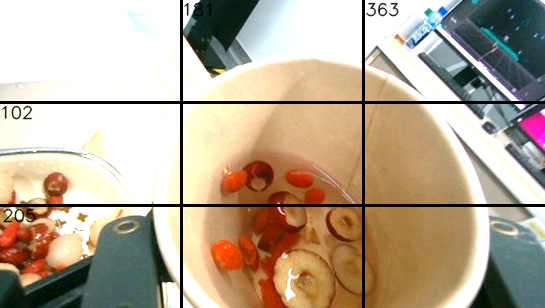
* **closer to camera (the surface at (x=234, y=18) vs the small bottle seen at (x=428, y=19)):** The small bottle seen at (x=428, y=19).
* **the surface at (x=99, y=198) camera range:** 19 cm.
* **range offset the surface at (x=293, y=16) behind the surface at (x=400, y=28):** 26 cm.
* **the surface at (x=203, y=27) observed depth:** 150 cm.
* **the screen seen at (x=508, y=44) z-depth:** 129 cm.
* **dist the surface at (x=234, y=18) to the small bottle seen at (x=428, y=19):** 95 cm.
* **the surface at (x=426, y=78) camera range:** 120 cm.
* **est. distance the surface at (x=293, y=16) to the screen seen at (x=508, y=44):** 103 cm.
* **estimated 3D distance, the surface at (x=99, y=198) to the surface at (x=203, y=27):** 151 cm.
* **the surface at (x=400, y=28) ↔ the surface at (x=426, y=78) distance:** 26 cm.
